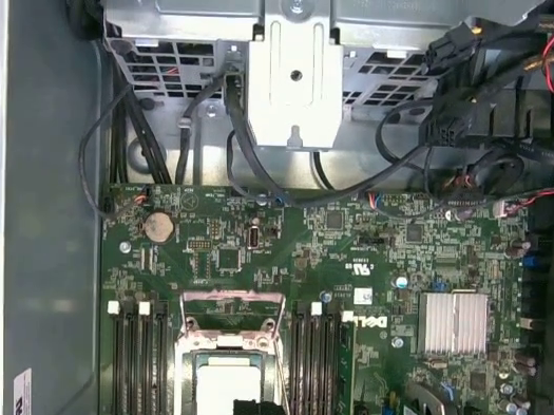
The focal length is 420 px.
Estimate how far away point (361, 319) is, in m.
0.302
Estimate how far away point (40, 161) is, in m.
0.198
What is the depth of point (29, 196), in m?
0.187
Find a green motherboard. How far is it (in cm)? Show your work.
Location: (358, 275)
Endpoints: (100, 327), (520, 330)
Apparent size = √((520 − 100)² + (330 − 327)²) = 420 px
Actual size ≈ 30.6 cm
Depth = focal length × actual size ÷ apparent size = 420 × 30.6 ÷ 420 = 30.6 cm
